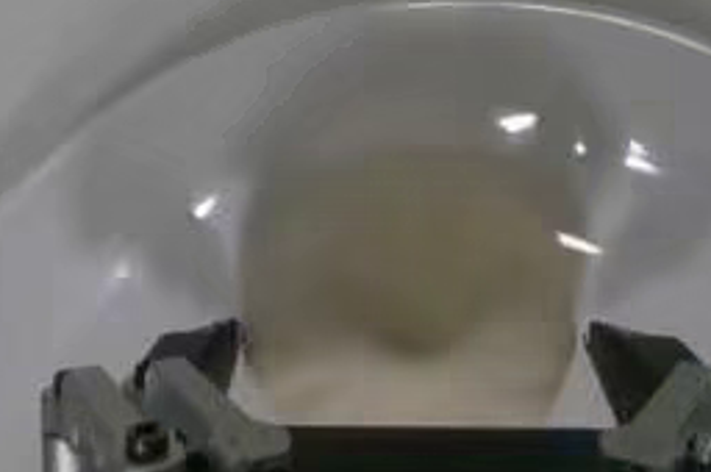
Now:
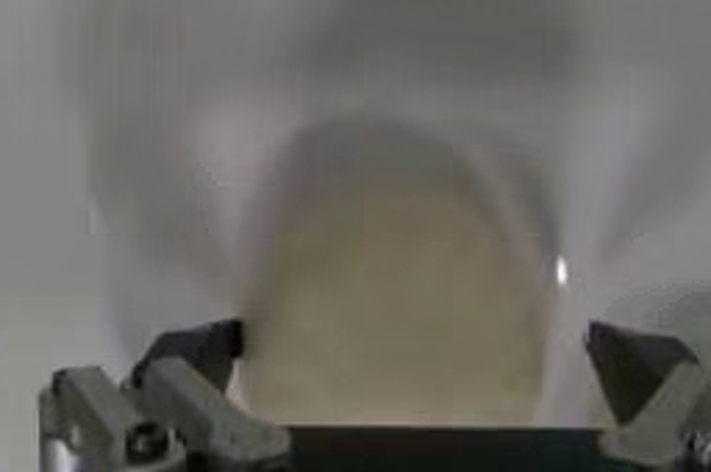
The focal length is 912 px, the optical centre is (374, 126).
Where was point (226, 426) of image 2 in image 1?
on the gripper
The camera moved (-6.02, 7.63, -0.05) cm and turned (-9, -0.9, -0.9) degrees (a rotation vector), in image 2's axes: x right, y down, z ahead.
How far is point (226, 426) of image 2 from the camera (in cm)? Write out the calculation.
Match in image 1: it moves with the camera, so can't triangulate
Depth ≈ 15.5 cm
